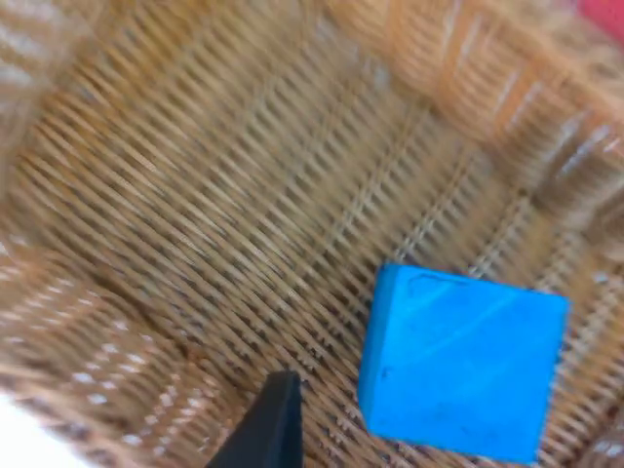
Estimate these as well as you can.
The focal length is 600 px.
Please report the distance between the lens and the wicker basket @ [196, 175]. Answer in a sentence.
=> I'd estimate 22.3cm.
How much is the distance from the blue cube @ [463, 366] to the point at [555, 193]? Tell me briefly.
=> About 8.5cm.
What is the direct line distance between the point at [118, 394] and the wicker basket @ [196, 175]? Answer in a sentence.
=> It comes to 8.2cm.
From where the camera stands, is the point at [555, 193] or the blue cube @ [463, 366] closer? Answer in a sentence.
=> The blue cube @ [463, 366] is in front.
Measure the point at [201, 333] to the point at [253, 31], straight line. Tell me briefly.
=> ~11.4cm
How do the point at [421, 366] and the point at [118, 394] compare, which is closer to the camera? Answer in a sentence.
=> The point at [421, 366] is nearer the lens.
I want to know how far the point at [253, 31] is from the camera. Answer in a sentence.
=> I'd say 22.2cm.
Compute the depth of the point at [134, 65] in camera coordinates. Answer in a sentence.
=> The camera is 22.2cm from the point at [134, 65].
